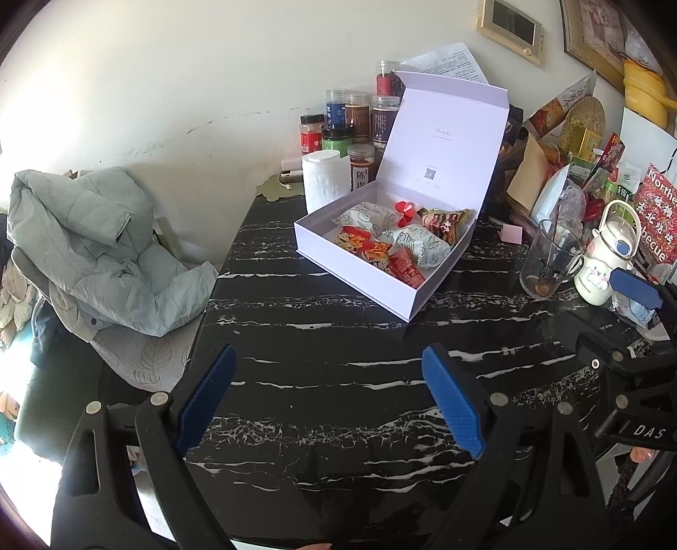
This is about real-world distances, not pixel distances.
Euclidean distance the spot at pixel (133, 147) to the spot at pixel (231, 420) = 86.8 cm
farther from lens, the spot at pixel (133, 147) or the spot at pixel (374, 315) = the spot at pixel (133, 147)
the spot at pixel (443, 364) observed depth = 9.2 cm
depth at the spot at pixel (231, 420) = 24.1 cm
